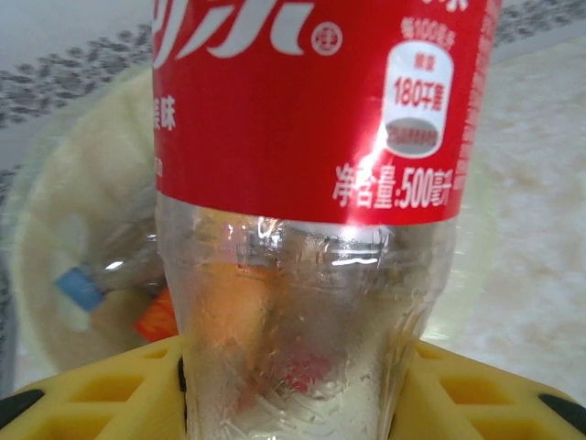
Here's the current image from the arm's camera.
Input: Give me the longest visible dimension of the blue cap.
Output: Around 3 centimetres.
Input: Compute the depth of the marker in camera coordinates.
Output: No marker visible.
